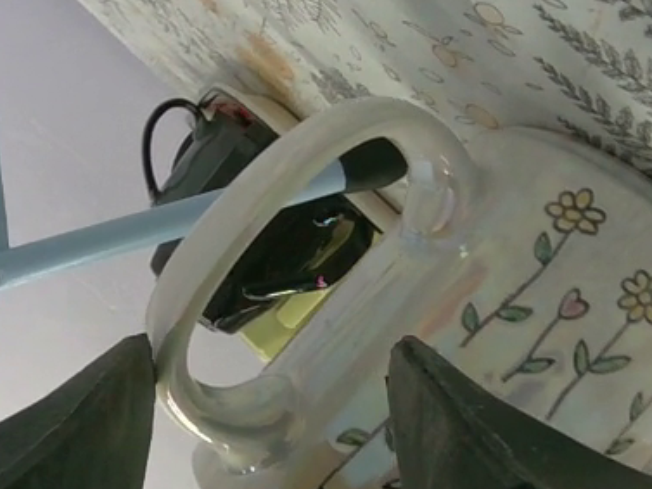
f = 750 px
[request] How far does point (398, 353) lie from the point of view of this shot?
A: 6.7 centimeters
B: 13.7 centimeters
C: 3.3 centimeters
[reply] B
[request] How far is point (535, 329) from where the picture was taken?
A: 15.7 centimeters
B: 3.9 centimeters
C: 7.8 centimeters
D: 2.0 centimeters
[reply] A
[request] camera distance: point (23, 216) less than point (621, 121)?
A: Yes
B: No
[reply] B
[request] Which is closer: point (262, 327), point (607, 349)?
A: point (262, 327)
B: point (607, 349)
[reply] B
